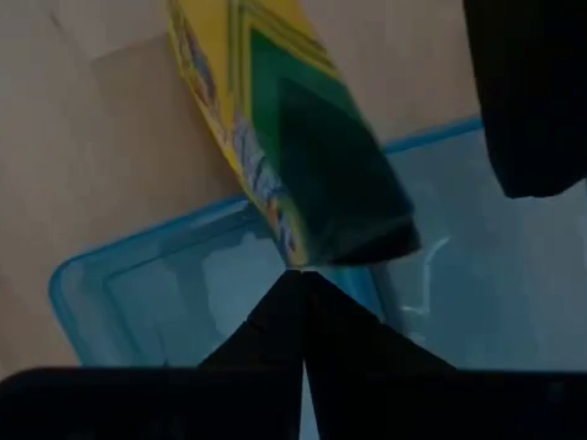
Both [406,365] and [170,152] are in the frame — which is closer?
[406,365]

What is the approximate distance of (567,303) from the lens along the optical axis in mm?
273

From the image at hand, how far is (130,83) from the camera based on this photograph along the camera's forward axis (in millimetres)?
168

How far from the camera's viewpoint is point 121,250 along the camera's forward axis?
0.174m

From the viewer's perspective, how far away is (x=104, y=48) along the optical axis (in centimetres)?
16.3

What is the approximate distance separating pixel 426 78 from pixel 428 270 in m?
0.105

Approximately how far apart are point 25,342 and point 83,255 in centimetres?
4.5

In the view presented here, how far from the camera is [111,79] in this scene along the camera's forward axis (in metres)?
0.166

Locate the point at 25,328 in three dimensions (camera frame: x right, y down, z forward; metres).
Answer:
(-0.116, 0.047, 0.165)

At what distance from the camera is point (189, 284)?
0.186 metres

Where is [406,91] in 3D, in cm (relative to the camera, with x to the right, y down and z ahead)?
(5.9, -6.7, 21.3)

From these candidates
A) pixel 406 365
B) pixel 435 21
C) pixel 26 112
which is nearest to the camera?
pixel 406 365

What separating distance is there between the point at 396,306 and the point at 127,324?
0.142m

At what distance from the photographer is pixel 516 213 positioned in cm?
24.8

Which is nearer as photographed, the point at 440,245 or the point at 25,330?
the point at 25,330

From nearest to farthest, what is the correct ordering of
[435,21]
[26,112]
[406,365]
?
[406,365]
[26,112]
[435,21]

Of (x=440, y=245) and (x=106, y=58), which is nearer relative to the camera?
(x=106, y=58)

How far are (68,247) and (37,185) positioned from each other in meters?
0.029

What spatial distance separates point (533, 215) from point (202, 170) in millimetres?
203

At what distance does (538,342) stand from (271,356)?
27.0cm

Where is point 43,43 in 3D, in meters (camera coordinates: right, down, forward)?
(-0.101, -0.072, 0.156)

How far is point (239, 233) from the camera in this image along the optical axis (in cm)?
19.1

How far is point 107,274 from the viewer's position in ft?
0.568
